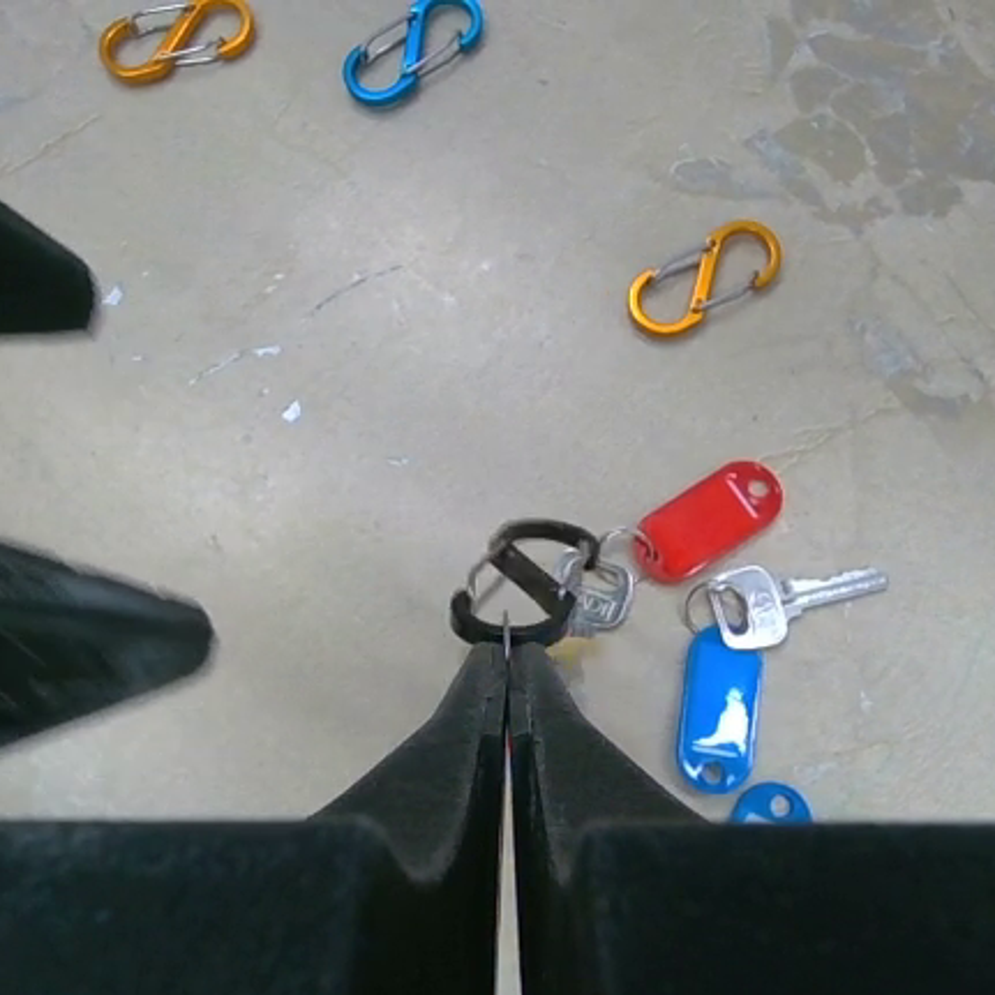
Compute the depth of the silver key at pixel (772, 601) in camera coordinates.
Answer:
Approx. 26.5 cm
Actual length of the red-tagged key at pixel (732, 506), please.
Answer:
Approx. 4.9 cm
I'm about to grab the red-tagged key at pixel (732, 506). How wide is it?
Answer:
Approx. 2.3 cm
